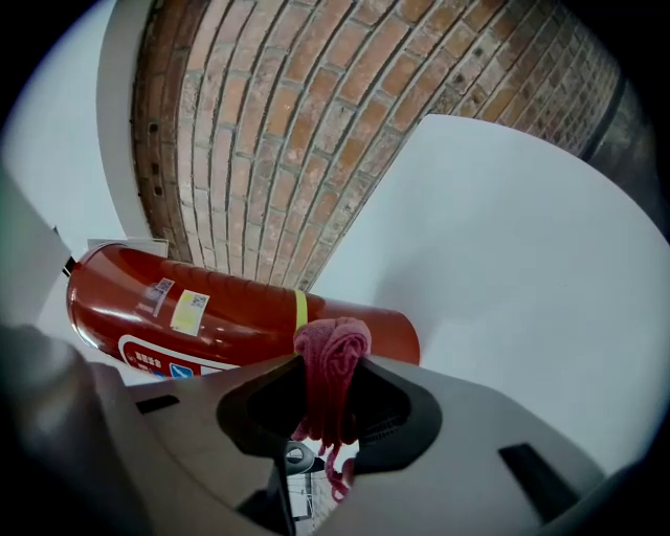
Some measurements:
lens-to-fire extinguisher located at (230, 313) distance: 12.4cm
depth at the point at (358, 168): 33.7cm
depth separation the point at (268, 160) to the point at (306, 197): 8.1cm
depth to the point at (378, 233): 32.1cm
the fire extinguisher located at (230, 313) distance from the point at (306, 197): 36.8cm
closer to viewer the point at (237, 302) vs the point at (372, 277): the point at (237, 302)
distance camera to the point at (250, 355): 12.6cm
